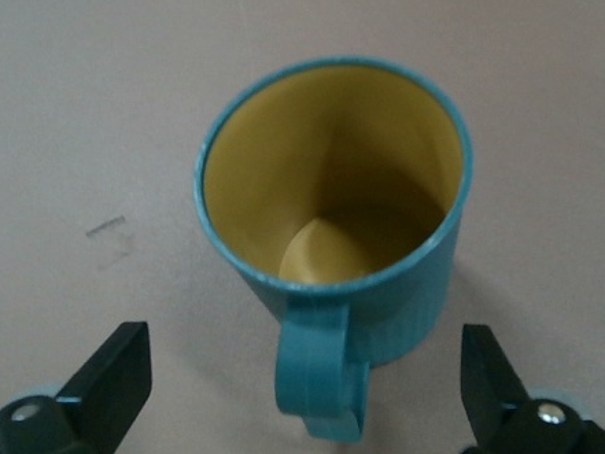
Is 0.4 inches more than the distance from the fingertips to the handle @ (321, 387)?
No
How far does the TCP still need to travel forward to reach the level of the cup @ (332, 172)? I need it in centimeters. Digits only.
7.0
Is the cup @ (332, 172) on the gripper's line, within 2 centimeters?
No
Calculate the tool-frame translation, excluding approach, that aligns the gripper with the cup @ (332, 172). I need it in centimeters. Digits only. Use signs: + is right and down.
[0.7, -4.9]
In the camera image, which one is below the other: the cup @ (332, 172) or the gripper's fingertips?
The gripper's fingertips
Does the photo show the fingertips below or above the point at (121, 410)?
Above
